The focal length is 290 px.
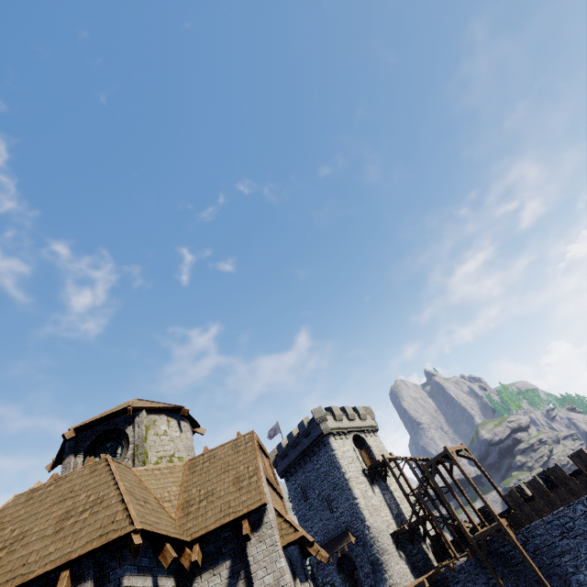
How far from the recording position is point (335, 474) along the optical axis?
32438 millimetres

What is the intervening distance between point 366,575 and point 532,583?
13141mm

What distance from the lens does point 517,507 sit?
2328cm

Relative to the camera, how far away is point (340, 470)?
32.1 m

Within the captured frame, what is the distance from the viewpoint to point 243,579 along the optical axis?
8422 mm

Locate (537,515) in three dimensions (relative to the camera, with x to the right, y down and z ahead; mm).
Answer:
(18564, 16886, 22375)

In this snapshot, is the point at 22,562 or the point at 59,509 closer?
the point at 22,562

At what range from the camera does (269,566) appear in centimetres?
838

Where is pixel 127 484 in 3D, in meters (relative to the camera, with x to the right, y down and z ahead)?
(-5.06, 5.82, 8.93)

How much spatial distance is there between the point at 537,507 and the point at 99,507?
30.0 meters

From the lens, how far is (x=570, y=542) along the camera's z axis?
2083 centimetres

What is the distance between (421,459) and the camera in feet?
101

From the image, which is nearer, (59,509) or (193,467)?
(59,509)

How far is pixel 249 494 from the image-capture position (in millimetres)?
9656

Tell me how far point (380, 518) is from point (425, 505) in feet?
15.4

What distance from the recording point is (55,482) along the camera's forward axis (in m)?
9.53

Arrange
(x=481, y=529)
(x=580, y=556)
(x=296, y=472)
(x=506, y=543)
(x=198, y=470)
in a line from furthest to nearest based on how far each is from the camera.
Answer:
(x=296, y=472), (x=481, y=529), (x=506, y=543), (x=580, y=556), (x=198, y=470)

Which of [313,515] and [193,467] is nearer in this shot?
[193,467]

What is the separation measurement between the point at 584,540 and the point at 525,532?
3.52 m

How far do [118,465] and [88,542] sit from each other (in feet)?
11.7

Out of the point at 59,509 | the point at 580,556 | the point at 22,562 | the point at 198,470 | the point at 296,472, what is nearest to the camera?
the point at 22,562

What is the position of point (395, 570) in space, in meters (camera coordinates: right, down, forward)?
(8.97, 24.33, 25.73)

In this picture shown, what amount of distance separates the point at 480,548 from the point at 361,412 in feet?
57.7
